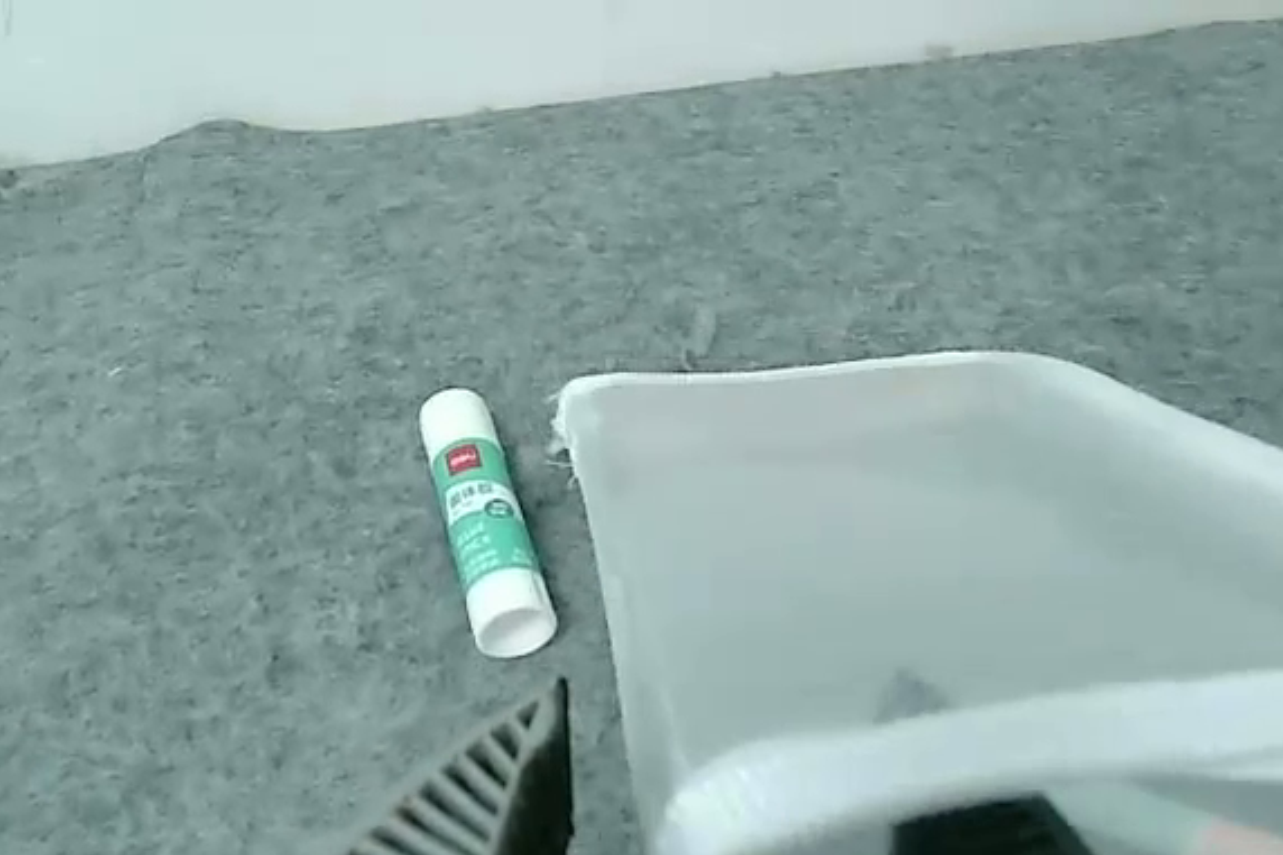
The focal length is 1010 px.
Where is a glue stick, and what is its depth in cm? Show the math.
Pixel: (487, 550)
Opposite edges: (448, 533), (523, 511)
Size in the image = sqrt((523 - 448)^2 + (533 - 511)^2) = 78 px
Real size: about 2.2 cm
Distance = focal length * real size / size in the image = 1010 * 2.2 / 78 = 28.5 cm
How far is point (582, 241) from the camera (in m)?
0.39
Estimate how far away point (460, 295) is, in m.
0.37
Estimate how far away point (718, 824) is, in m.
0.10
